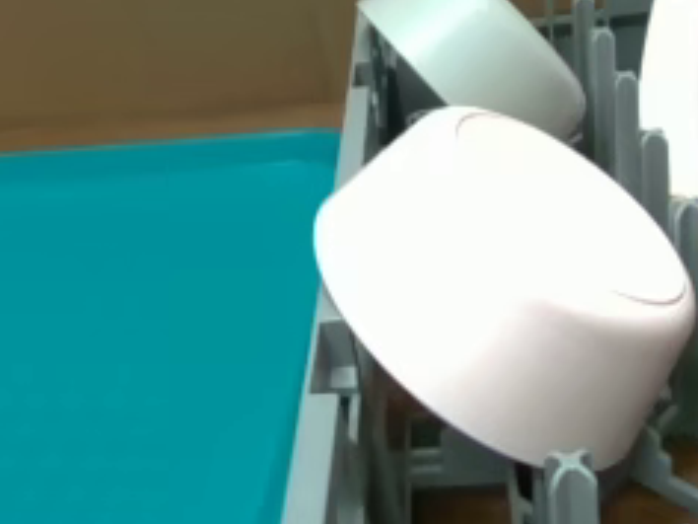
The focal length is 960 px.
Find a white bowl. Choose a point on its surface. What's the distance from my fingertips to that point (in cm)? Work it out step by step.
Where the fingertips would meet: pixel (346, 487), depth ≈ 9.5 cm
White bowl: pixel (498, 262), depth ≈ 24.6 cm
Forward = object depth - fingertip depth = 24.6 - 9.5 = 15.1 cm
Right of the fingertips ≈ 3.9 cm
Down from the fingertips ≈ -0.2 cm
Total distance = √(forward² + right² + down²) = √(15.1² + 3.9² + (-0.2)²) = 15.6 cm
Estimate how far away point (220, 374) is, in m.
0.404
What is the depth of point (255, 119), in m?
0.649
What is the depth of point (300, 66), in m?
0.653
